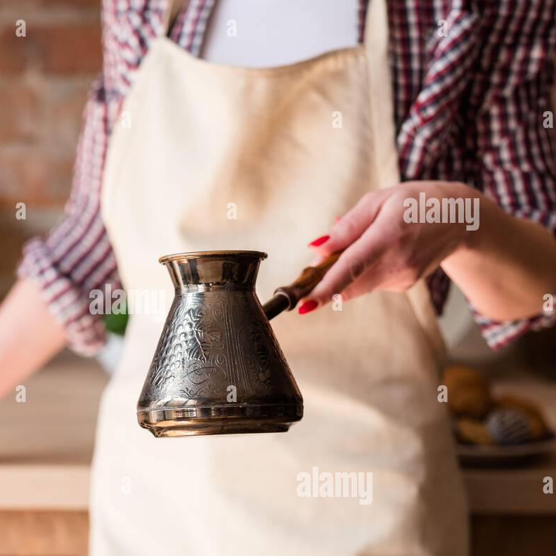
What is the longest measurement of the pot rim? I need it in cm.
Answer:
6.5
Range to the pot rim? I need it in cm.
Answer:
91.6
